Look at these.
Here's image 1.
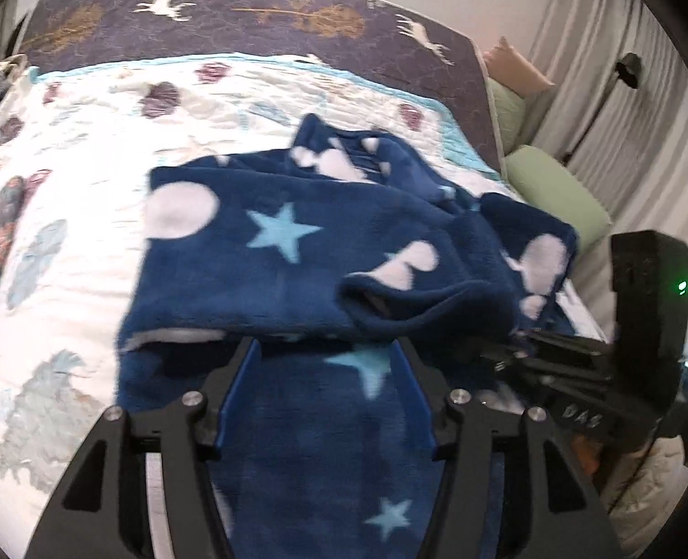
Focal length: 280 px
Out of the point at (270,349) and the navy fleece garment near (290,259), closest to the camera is the point at (270,349).
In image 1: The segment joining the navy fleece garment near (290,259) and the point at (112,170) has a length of 26.0 centimetres.
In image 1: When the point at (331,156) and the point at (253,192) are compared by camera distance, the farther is the point at (331,156).
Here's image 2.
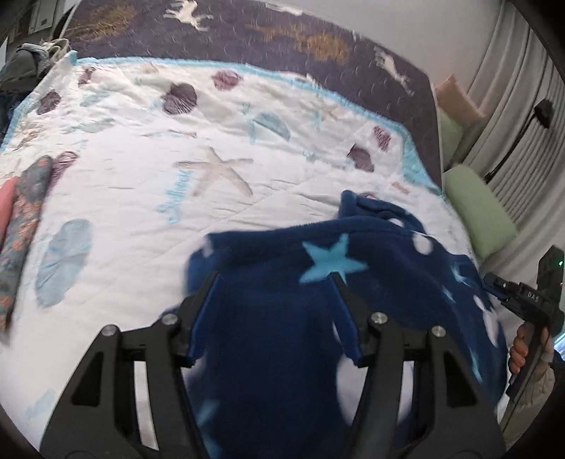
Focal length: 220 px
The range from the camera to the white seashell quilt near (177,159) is 25.4 centimetres.
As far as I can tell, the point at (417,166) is 71.1 centimetres from the camera.
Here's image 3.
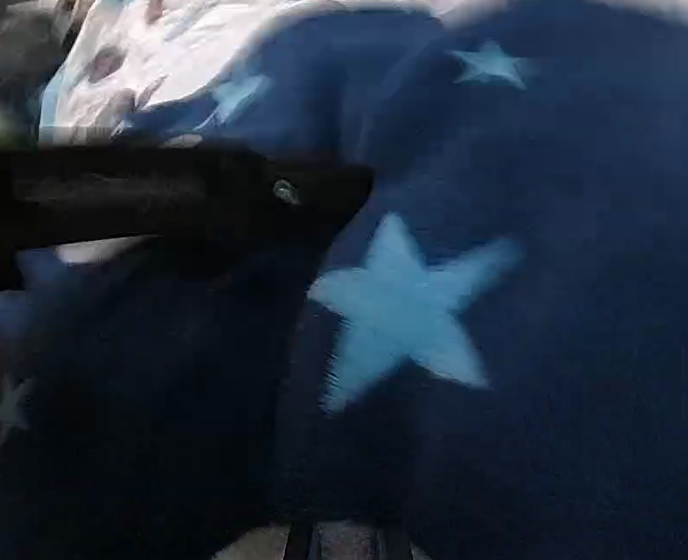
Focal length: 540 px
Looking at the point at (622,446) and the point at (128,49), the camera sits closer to the point at (622,446).
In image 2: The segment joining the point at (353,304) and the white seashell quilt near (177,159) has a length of 26.0 centimetres.
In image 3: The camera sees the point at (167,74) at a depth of 66.3 centimetres.
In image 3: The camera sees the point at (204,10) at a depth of 92.1 centimetres.
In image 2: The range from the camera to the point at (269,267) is 15.9 centimetres.
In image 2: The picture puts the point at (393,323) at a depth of 7.0 centimetres.
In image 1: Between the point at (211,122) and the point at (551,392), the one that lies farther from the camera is the point at (211,122).
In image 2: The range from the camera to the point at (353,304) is 8.6 centimetres.
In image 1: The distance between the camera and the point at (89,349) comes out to 11.3 centimetres.
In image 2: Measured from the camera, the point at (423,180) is 70.0 centimetres away.
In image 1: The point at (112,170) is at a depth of 22.5 centimetres.
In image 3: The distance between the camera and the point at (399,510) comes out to 10.6 centimetres.
